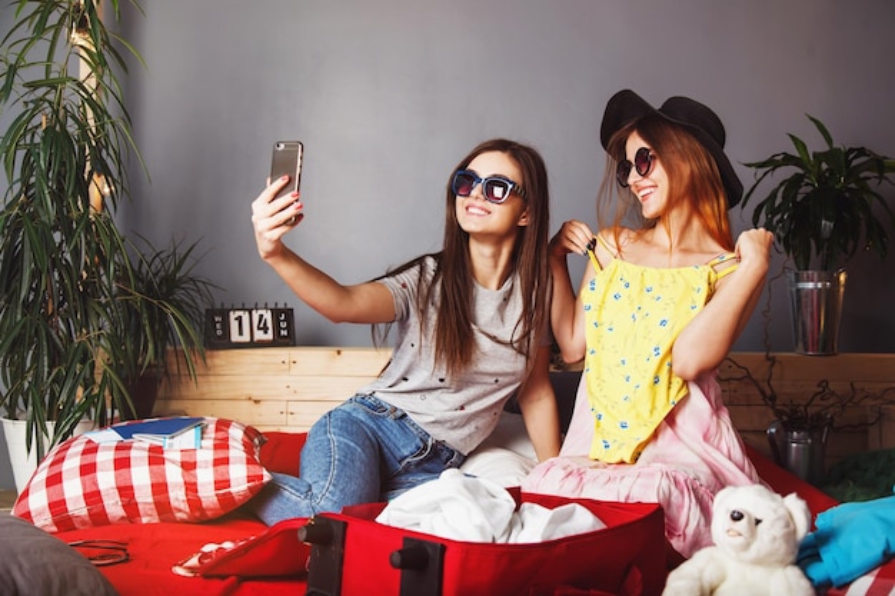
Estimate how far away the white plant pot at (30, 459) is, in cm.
291.6
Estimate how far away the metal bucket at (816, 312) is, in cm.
290.8
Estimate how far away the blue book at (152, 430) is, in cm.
214.6
